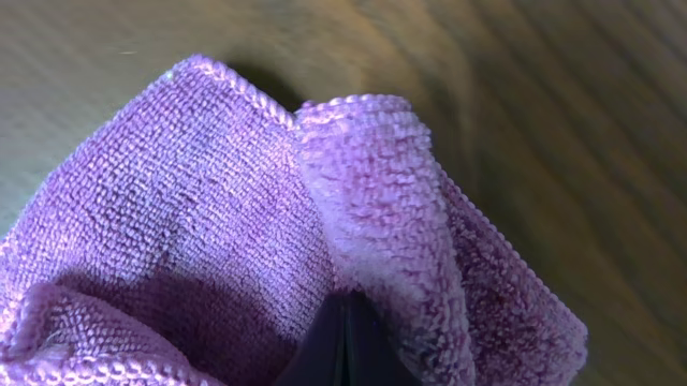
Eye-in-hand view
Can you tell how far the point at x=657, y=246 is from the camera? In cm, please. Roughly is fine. 11 cm
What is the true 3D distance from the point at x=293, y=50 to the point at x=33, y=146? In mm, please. 77 mm
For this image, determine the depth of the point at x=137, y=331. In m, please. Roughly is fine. 0.08 m
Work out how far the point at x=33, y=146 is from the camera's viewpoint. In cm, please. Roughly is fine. 10 cm
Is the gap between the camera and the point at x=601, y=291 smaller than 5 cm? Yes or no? No
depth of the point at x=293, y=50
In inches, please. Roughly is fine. 4 in
